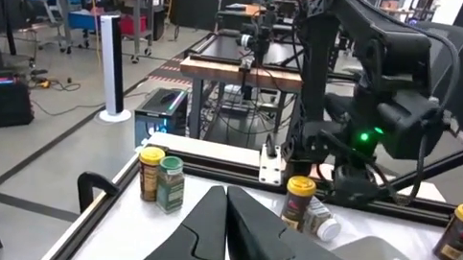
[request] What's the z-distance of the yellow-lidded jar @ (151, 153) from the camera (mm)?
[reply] Somewhere near 613 mm.
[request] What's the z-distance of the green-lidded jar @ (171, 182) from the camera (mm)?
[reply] Somewhere near 589 mm.
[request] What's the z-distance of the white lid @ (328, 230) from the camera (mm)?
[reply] Somewhere near 573 mm.
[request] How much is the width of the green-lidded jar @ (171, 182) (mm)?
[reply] That'd be about 48 mm.
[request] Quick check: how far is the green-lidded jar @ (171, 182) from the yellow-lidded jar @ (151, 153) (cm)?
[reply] About 7.1 cm apart.
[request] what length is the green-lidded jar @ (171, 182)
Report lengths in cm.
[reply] It measures roughly 11.2 cm.
